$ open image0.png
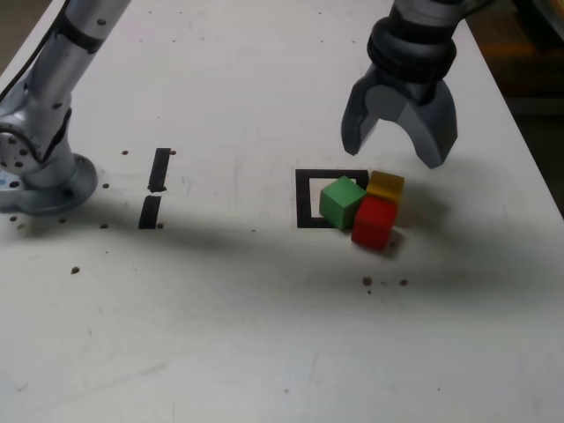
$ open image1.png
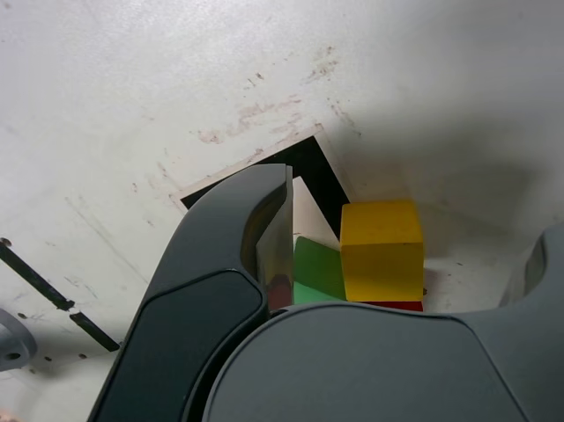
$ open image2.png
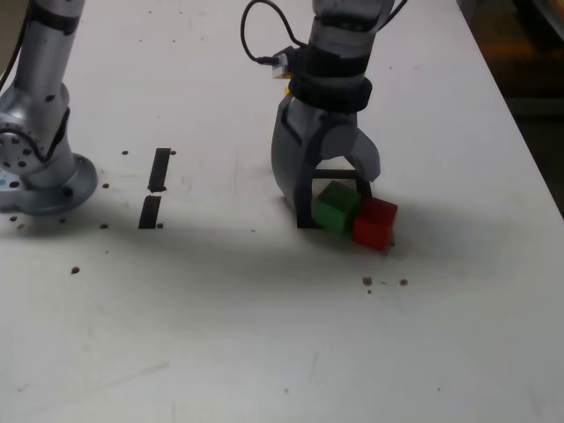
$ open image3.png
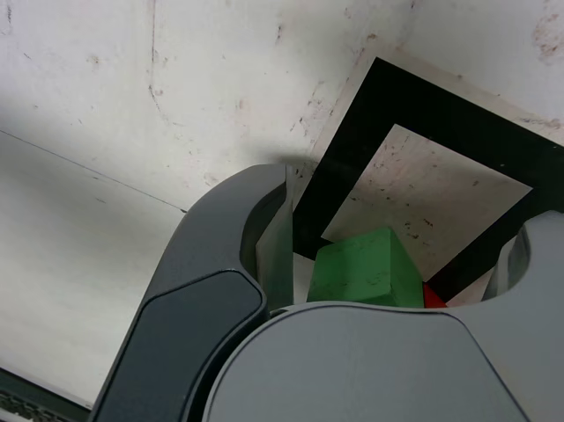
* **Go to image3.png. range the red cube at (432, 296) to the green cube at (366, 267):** 0.058 m.
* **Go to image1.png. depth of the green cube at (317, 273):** 0.204 m.
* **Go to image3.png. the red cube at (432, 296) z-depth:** 0.182 m.
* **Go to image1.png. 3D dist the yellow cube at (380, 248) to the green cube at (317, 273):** 0.052 m.
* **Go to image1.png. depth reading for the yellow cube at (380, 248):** 0.163 m.
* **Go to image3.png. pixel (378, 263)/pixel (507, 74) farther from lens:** Pixel (378, 263).
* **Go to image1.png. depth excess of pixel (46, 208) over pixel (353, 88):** 0.082 m.
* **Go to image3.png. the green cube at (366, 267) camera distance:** 0.151 m.
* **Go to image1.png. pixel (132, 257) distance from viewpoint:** 0.263 m.
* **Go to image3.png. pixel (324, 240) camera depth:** 0.179 m.
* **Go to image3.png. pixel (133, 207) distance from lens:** 0.196 m.
